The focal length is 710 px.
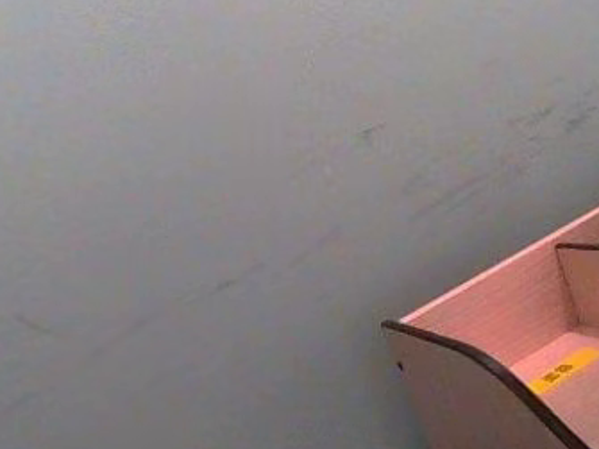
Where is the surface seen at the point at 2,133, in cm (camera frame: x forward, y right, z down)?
(34.3, -14.4, -4.4)

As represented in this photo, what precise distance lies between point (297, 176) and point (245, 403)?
0.137 metres

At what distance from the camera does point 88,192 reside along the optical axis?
36.1 cm

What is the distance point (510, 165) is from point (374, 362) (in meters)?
0.152

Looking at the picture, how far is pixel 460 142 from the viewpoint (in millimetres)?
438

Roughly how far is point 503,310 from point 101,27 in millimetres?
268

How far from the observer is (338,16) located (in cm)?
39.6

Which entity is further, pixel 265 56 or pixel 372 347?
pixel 372 347

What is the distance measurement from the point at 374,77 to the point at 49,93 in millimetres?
178

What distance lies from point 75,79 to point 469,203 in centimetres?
24.3

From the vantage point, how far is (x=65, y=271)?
363 millimetres

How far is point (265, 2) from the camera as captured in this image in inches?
14.87

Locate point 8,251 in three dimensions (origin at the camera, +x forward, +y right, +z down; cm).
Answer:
(35.2, -14.7, 1.4)

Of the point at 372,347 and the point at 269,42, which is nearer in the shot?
the point at 269,42

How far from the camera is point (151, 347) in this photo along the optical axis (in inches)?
15.18

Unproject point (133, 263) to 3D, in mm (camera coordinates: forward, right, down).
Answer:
(375, -89, 21)

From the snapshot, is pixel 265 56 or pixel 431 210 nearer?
pixel 265 56

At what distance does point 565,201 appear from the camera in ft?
1.568

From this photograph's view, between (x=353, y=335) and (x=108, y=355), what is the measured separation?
14.6 centimetres

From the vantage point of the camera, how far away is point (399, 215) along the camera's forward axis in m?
0.427

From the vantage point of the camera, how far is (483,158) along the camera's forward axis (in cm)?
44.5
